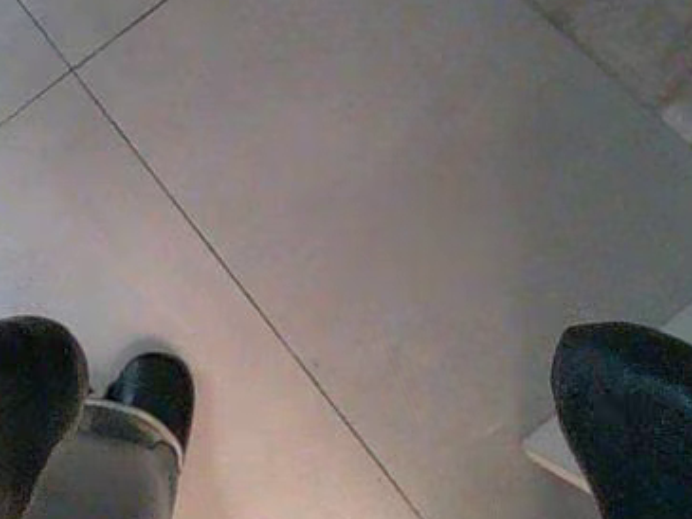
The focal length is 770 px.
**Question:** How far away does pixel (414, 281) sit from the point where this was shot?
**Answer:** 0.677 m.

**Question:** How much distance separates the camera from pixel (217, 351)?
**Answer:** Looks like 0.646 m.

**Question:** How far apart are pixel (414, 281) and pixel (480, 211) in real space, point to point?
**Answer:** Close to 0.086 m.

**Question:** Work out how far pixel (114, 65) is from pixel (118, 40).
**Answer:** It comes to 0.022 m.

